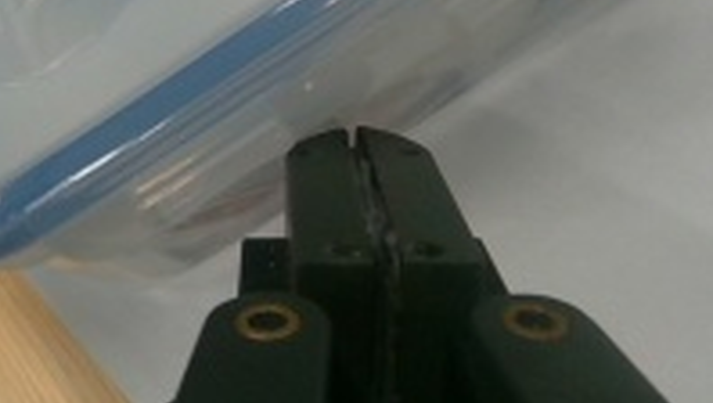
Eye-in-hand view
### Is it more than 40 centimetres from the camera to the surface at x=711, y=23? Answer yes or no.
no

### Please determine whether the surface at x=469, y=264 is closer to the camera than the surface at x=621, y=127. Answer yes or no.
yes

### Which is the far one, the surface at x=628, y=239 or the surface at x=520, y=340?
the surface at x=628, y=239

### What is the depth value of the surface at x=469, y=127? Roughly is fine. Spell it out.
fourteen centimetres

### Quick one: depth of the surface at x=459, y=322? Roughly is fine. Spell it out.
eight centimetres

